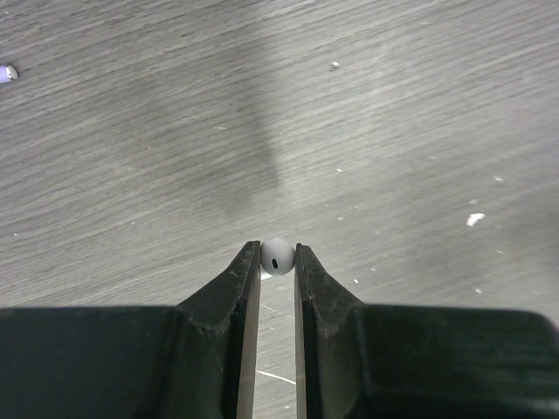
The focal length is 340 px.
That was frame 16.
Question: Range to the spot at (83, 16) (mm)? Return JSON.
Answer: {"result_mm": 135}

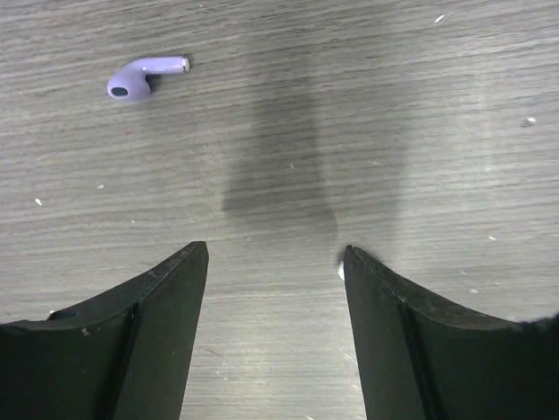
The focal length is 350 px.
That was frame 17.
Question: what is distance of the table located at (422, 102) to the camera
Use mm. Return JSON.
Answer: {"result_mm": 137}

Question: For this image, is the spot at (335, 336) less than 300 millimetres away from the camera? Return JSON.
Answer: {"result": true}

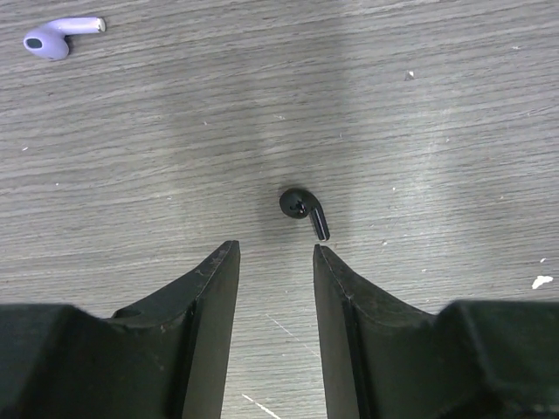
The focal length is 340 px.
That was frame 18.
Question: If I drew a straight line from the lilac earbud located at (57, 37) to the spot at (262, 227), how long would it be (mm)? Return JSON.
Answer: {"result_mm": 123}

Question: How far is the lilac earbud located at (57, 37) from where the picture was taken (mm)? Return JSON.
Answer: {"result_mm": 143}

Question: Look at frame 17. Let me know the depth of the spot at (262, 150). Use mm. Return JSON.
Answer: {"result_mm": 152}

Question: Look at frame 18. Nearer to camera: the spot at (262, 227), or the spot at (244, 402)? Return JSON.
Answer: {"result": "spot at (262, 227)"}

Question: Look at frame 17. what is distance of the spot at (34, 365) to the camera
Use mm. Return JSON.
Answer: {"result_mm": 49}

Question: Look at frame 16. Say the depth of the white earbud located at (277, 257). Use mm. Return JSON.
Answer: {"result_mm": 142}

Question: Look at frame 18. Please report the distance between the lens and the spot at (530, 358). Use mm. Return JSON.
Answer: {"result_mm": 32}

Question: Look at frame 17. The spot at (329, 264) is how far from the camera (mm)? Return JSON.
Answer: {"result_mm": 172}

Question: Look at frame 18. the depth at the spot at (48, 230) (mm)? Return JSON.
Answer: {"result_mm": 182}

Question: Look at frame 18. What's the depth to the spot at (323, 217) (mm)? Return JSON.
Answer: {"result_mm": 172}

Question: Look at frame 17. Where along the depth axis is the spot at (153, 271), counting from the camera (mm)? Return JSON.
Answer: {"result_mm": 108}

